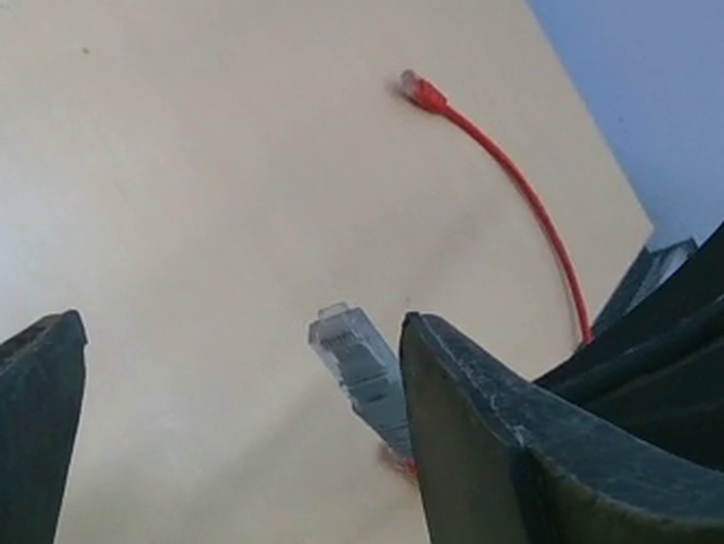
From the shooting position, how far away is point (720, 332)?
0.20 m

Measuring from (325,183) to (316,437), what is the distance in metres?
0.14

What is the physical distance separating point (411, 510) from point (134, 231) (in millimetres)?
197

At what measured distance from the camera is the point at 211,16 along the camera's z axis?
43.0cm

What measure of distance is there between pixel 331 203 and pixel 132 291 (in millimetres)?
140

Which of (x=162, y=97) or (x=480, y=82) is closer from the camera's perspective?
(x=162, y=97)

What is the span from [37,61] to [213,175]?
0.10m

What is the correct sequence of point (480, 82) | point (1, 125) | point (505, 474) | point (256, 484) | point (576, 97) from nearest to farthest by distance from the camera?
point (505, 474) < point (1, 125) < point (256, 484) < point (480, 82) < point (576, 97)

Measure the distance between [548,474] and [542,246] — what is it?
0.53 meters

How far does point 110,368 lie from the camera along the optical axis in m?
0.33

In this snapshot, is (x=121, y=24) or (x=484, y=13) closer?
(x=121, y=24)

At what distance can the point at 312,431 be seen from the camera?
1.306 feet

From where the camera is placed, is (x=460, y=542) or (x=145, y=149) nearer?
(x=460, y=542)

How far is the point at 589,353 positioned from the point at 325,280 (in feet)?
0.78

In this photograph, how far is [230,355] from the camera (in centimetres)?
37.6

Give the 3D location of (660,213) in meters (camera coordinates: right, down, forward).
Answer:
(0.254, -0.051, 0.747)

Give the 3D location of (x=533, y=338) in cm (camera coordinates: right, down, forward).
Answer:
(10.9, 4.2, 55.4)

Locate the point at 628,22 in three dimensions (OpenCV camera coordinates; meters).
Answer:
(0.211, -0.199, 0.684)

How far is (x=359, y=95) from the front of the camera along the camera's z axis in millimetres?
499

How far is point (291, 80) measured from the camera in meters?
0.46

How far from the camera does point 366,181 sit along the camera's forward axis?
481 millimetres

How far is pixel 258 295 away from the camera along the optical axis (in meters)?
0.40

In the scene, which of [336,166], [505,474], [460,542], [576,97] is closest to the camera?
[505,474]
